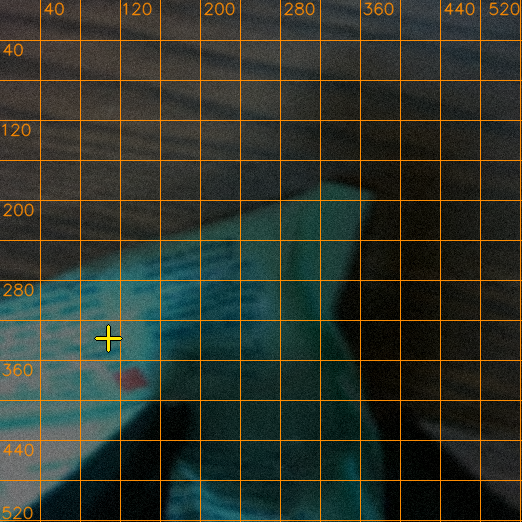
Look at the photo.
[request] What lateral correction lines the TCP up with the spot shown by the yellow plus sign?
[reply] Left by 0.035 m
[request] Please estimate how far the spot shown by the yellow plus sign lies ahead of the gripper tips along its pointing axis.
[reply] 0.009 m
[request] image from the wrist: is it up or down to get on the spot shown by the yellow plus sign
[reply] Up
